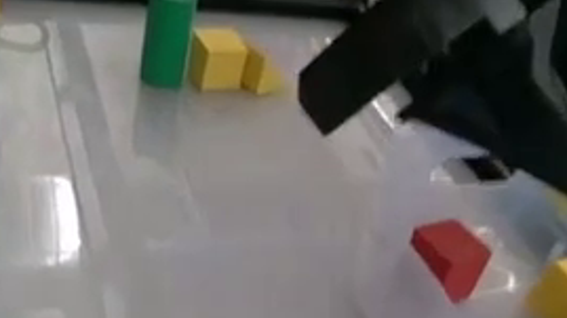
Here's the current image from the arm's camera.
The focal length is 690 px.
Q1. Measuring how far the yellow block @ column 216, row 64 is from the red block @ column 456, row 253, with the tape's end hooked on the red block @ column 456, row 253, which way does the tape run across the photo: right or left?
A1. left

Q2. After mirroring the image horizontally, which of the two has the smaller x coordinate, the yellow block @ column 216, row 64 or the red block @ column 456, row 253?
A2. the red block

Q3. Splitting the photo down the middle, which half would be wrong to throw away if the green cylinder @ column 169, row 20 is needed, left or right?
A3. left

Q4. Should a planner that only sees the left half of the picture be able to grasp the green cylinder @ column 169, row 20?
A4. yes

